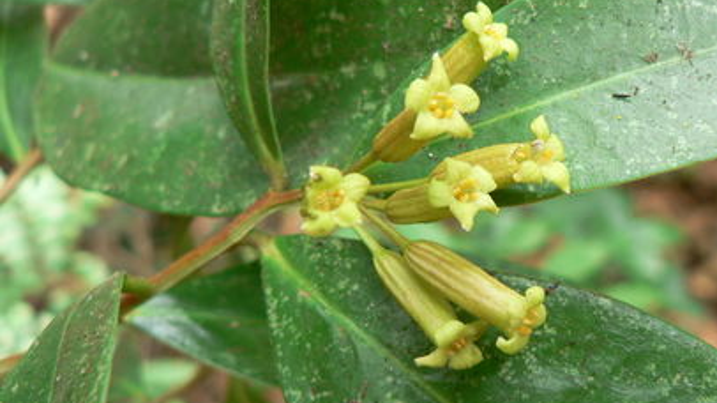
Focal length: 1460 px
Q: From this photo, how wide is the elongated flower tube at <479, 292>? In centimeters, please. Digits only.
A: 0.5
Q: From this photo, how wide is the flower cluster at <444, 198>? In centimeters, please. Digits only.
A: 3.2
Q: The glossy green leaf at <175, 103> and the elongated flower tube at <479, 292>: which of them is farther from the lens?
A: glossy green leaf
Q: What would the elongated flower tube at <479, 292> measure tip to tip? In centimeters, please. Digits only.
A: 1.8
